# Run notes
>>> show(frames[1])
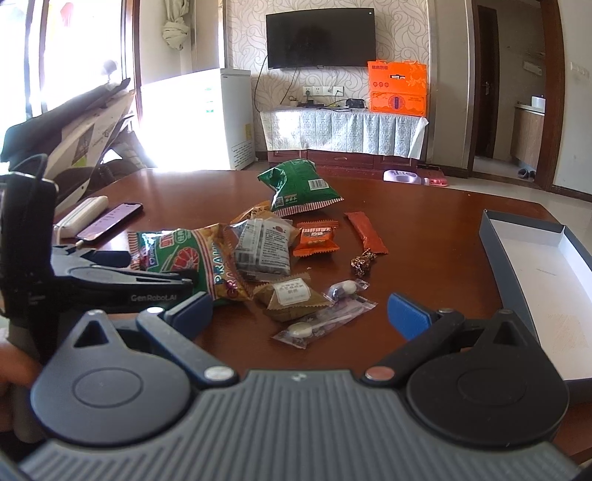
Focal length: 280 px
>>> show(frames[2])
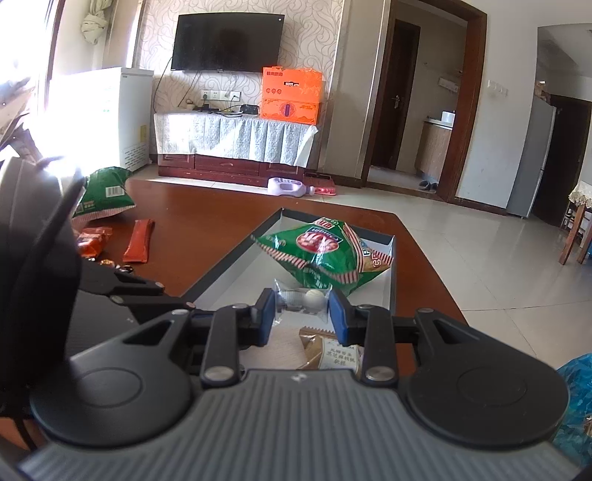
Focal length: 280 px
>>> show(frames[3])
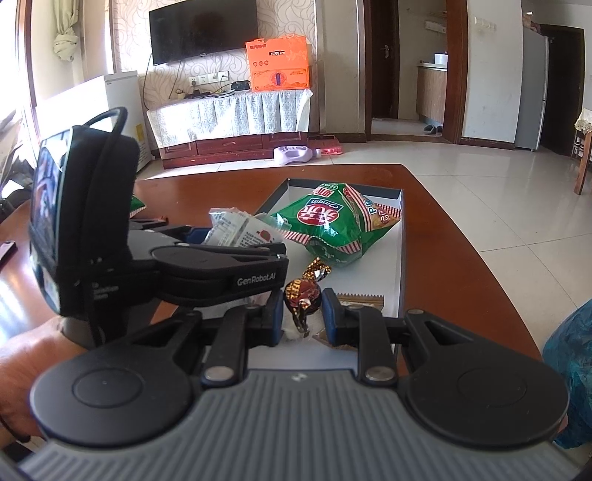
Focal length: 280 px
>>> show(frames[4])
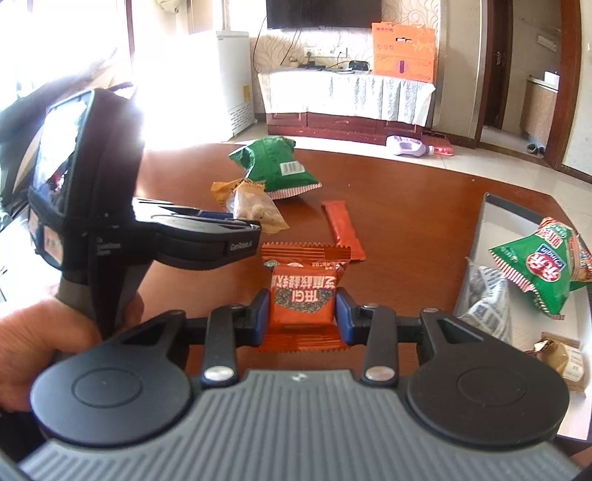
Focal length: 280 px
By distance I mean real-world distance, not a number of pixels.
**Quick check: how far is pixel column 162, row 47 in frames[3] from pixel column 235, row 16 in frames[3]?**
Approx. 0.663 metres.

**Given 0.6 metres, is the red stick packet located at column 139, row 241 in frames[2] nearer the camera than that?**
Yep.

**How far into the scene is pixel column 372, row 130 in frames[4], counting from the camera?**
Approx. 1.828 metres.

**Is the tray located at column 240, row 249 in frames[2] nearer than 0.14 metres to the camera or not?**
Nope.

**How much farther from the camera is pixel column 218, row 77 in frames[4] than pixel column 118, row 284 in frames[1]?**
1.524 metres.

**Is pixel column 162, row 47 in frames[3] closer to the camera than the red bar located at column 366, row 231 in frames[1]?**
Nope.

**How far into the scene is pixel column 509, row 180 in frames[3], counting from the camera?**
Approx. 1.647 metres.

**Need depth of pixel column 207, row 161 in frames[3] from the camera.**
Approx. 1.991 metres.

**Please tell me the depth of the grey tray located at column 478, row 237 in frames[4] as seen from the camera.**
Approx. 0.253 metres.

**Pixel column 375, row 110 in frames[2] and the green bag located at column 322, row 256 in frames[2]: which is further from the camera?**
Pixel column 375, row 110 in frames[2].

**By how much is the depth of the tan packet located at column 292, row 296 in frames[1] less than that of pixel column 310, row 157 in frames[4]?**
0.277 metres.

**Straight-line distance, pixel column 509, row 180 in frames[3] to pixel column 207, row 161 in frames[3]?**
Approx. 2.353 metres.

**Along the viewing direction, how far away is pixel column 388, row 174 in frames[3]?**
Approx. 0.512 metres.

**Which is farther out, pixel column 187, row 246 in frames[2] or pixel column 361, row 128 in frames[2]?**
Pixel column 361, row 128 in frames[2].

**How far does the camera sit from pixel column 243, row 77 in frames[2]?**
Approx. 2.037 metres.

